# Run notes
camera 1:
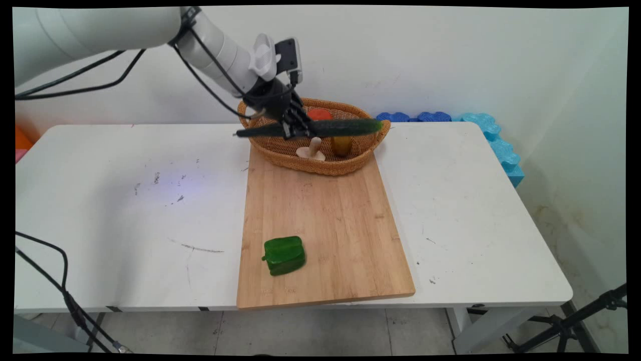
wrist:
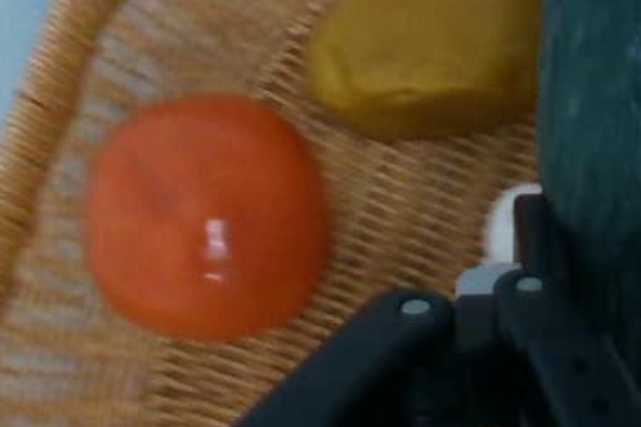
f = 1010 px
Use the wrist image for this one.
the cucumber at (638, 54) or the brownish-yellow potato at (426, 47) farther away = The brownish-yellow potato.
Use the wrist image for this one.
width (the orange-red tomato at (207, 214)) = 0.082 metres.
